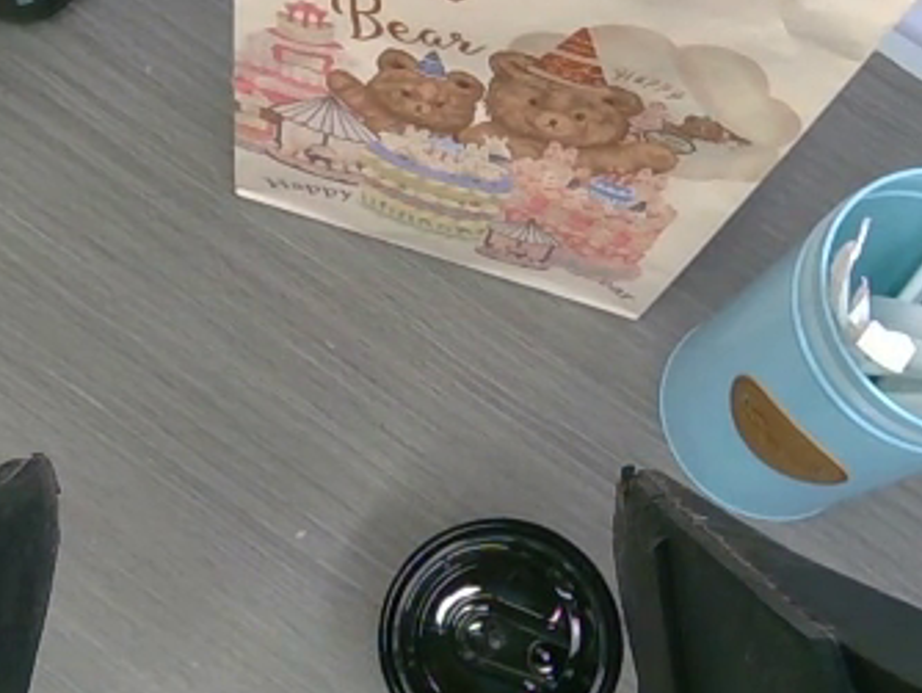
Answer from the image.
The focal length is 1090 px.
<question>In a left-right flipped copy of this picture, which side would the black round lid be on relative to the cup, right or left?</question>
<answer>right</answer>
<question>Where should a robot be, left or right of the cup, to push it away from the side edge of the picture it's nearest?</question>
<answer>right</answer>
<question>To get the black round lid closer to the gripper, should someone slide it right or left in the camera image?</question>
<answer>left</answer>
